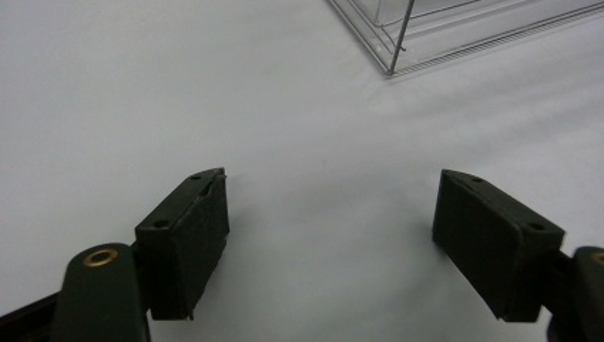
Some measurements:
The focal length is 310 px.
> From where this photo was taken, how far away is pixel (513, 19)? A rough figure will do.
around 16cm
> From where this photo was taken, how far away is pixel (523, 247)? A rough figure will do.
around 6cm
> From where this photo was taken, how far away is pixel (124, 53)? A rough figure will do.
around 15cm
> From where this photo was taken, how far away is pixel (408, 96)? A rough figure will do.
around 14cm
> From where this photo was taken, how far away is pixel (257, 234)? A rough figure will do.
around 11cm
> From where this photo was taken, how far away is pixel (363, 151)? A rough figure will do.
around 12cm
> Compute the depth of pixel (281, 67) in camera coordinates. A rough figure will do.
around 15cm
